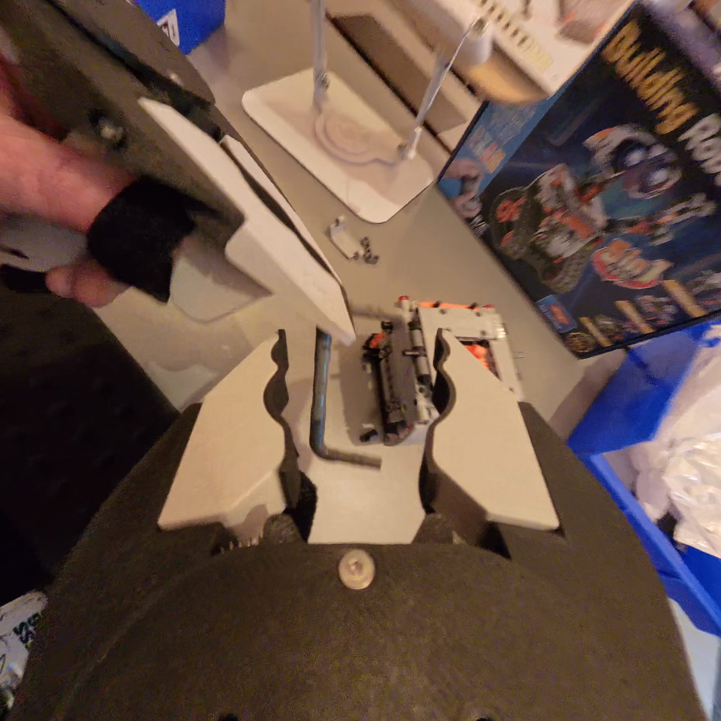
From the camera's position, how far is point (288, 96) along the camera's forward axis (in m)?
0.387

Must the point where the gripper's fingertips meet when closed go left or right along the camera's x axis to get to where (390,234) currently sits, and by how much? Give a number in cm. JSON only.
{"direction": "right", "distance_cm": 3.6}

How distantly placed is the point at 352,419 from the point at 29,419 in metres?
0.221

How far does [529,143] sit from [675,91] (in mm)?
112

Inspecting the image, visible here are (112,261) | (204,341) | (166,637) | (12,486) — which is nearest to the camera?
(166,637)

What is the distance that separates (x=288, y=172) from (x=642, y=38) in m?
0.326

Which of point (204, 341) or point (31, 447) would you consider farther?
point (204, 341)

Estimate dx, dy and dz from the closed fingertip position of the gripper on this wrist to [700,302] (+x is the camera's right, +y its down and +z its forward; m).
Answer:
(0.325, -0.041, 0.137)

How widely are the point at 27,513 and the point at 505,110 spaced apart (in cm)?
52.2

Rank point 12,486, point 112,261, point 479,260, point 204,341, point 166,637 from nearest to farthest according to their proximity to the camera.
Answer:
point 166,637, point 112,261, point 12,486, point 204,341, point 479,260

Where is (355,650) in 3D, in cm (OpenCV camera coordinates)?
(-0.1, 3.9, 4.1)

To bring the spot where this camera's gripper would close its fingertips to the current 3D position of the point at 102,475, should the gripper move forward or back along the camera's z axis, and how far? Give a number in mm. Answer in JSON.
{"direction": "forward", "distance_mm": 39}

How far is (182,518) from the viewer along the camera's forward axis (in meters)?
0.060

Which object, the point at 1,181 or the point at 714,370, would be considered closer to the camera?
the point at 1,181

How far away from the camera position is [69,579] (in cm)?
5.1

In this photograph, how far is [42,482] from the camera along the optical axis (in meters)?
0.182

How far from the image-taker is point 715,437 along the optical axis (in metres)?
0.278

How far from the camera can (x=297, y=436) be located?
0.848 ft

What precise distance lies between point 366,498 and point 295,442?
78mm

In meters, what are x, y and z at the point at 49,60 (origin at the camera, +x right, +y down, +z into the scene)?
(-0.073, -0.070, 0.071)

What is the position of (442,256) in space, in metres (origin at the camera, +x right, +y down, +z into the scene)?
(0.106, -0.134, 0.391)

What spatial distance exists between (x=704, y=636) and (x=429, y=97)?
0.643 metres

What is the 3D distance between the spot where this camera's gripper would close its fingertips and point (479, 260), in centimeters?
33.0

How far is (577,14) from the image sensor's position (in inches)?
8.80

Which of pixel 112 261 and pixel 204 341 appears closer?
pixel 112 261

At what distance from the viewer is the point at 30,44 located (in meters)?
0.070

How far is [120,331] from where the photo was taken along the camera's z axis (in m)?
0.240
